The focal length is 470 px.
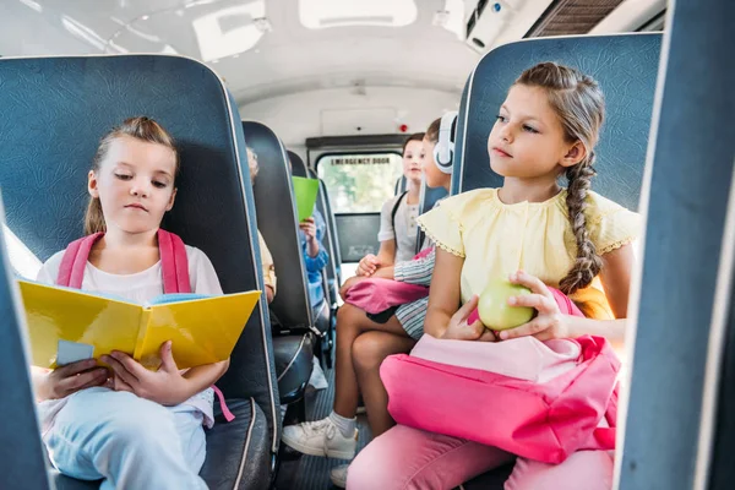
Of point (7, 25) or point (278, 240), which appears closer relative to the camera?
point (278, 240)

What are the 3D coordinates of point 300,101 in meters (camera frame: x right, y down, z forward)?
(-0.90, -1.95, 6.40)

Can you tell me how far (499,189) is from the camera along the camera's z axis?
48.8 inches

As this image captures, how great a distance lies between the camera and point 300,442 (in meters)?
1.77

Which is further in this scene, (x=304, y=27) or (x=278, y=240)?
(x=304, y=27)

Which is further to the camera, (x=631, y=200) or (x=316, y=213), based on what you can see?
(x=316, y=213)

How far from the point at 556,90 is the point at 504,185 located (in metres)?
0.28

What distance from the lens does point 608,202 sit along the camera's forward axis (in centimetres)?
113

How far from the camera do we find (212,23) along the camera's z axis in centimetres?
394

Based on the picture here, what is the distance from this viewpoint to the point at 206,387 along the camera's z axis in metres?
1.11

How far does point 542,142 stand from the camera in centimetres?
109

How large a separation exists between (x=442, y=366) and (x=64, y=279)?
96 centimetres

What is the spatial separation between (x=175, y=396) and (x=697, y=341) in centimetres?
96

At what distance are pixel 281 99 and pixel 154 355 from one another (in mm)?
5893

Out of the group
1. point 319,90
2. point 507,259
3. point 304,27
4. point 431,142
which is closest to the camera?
point 507,259

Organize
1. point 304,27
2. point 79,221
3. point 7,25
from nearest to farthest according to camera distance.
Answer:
point 79,221
point 7,25
point 304,27

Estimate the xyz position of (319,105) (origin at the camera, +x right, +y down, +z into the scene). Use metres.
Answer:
(-0.65, -1.88, 6.40)

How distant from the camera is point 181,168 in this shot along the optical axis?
131 cm

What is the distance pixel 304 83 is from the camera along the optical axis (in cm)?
593

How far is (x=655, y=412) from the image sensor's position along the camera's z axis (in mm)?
407

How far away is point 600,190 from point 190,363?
1.18m

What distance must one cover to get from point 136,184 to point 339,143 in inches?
212

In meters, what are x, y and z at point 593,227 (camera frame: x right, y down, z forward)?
(0.52, -0.04, 1.09)
